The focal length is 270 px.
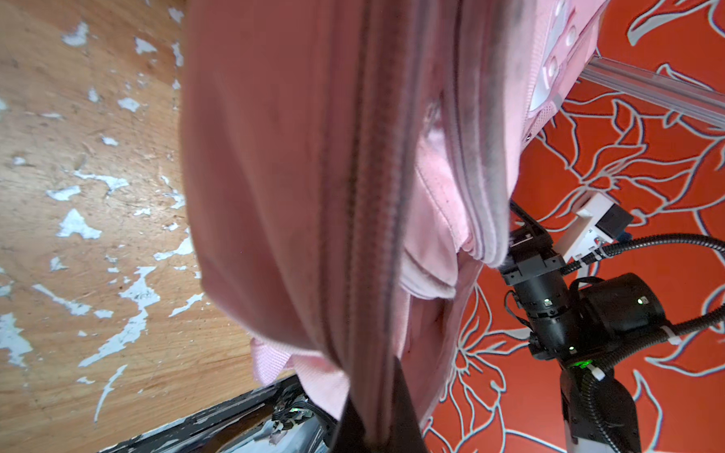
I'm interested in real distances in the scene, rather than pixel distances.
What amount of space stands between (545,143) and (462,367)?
20.95 inches

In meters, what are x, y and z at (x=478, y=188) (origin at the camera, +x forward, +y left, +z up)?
(0.088, -0.039, 0.012)

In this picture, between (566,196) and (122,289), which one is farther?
(566,196)

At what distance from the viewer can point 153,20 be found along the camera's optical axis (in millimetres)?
106

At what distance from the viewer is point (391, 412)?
0.068 m

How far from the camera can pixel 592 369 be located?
0.947 ft

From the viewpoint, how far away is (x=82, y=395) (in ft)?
0.609

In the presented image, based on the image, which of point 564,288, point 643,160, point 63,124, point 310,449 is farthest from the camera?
point 310,449

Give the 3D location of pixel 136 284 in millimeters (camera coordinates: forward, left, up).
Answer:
(166, 129, -31)

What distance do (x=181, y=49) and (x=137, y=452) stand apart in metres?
0.320

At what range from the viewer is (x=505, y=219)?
97 mm

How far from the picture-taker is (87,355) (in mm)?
172

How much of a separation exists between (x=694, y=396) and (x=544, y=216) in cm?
36.7

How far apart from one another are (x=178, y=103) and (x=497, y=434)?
76.8cm

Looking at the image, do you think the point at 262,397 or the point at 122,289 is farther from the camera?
the point at 262,397

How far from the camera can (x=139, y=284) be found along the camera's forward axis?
0.547 feet

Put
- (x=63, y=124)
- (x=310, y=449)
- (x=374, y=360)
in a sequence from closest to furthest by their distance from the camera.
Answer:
(x=374, y=360) < (x=63, y=124) < (x=310, y=449)

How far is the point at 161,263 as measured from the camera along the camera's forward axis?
0.168m

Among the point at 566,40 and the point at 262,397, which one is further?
the point at 262,397

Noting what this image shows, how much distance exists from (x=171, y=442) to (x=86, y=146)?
0.300 metres

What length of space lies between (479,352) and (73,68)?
0.732 metres

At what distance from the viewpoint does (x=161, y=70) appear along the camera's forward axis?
4.57 inches

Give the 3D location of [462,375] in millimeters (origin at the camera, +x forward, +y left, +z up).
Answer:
(650, -238, -329)
